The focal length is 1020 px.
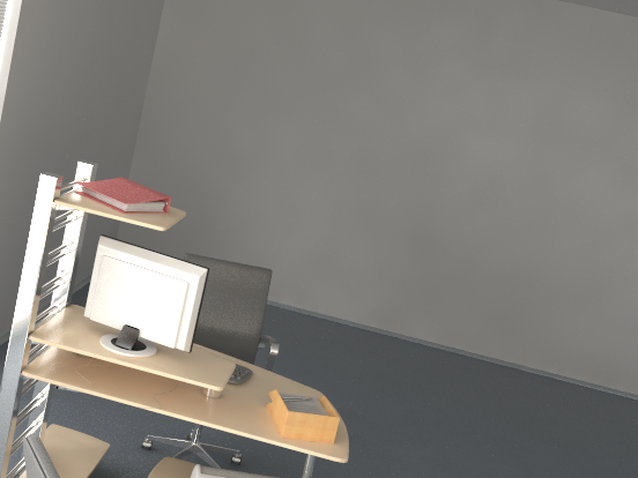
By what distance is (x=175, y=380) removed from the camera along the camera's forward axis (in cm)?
455

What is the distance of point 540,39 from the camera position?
822 centimetres

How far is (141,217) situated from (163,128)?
4.62m

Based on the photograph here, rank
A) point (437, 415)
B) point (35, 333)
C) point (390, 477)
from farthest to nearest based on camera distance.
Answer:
point (437, 415) → point (390, 477) → point (35, 333)

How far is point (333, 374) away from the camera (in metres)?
7.42

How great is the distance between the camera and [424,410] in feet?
23.5

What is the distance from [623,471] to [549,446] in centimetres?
48

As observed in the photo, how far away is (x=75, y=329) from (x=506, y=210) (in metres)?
4.87

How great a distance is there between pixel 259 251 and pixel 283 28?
74.4 inches

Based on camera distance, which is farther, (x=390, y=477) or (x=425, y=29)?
(x=425, y=29)

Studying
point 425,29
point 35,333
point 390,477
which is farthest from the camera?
point 425,29

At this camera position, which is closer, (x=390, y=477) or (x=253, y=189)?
(x=390, y=477)

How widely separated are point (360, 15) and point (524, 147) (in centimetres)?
171

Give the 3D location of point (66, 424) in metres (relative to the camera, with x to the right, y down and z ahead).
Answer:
(-1.37, 1.01, 5.56)

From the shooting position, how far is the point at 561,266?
8530 mm

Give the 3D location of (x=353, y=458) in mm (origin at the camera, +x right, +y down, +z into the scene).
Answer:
(194, 1278, 6054)

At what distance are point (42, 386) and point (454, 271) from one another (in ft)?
15.1

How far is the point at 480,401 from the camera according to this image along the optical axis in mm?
7637

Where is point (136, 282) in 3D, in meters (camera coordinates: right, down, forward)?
(-0.77, 0.18, 4.31)

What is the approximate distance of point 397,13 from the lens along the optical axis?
27.2 ft

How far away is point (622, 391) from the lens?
8658 millimetres

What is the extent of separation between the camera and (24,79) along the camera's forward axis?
5758mm

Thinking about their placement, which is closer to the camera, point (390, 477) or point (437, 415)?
point (390, 477)
